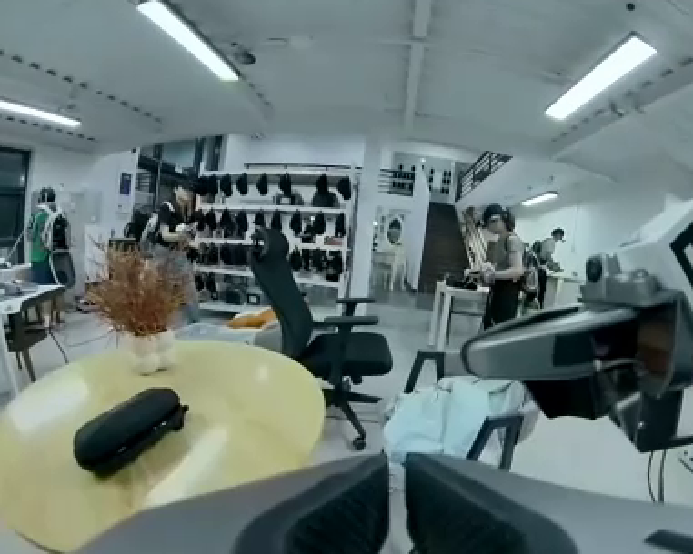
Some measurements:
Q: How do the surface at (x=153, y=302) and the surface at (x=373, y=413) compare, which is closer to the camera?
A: surface at (x=153, y=302)
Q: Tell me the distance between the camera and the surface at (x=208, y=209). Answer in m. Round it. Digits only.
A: 3.3
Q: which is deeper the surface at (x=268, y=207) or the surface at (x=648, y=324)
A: surface at (x=268, y=207)
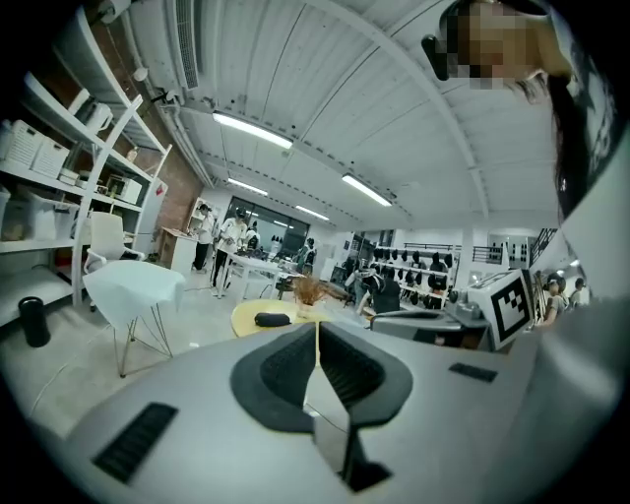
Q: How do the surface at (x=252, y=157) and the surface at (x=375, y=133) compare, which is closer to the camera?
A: surface at (x=375, y=133)
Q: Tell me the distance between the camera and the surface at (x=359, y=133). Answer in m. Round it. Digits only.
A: 1.7
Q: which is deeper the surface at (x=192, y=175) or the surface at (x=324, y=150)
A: surface at (x=192, y=175)
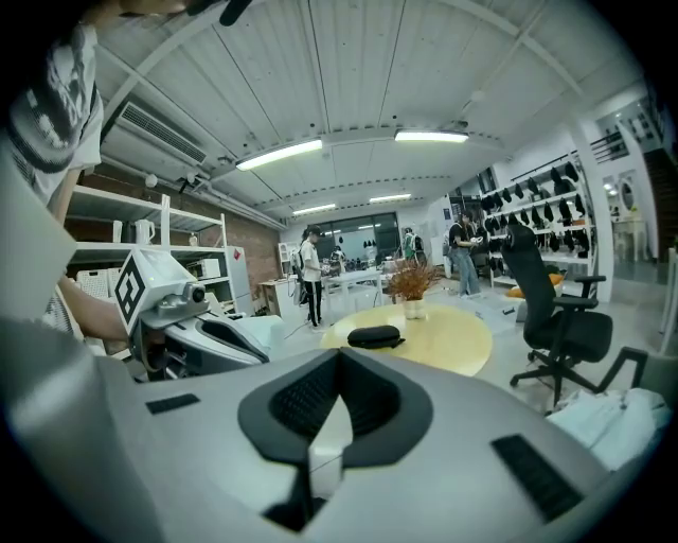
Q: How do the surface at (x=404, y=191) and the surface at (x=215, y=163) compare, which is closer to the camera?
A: surface at (x=215, y=163)
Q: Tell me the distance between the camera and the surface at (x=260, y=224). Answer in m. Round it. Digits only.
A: 4.5
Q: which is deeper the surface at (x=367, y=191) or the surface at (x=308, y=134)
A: surface at (x=367, y=191)
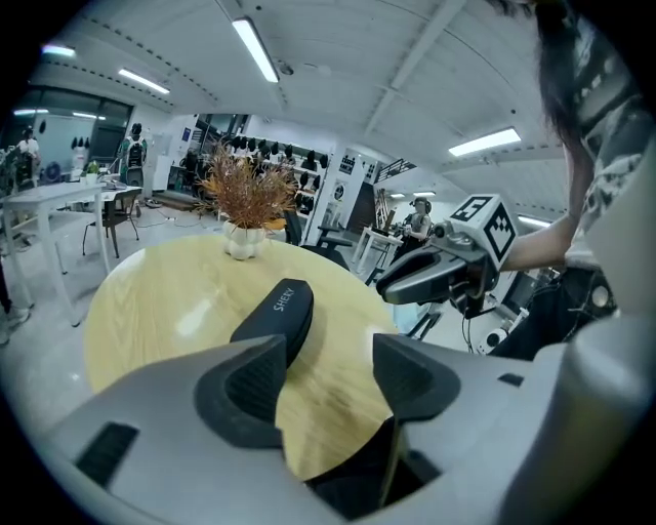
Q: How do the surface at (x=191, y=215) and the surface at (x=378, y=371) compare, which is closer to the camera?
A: surface at (x=378, y=371)
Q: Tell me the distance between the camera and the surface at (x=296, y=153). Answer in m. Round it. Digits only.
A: 2.6
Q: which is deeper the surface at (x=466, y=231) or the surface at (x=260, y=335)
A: surface at (x=466, y=231)
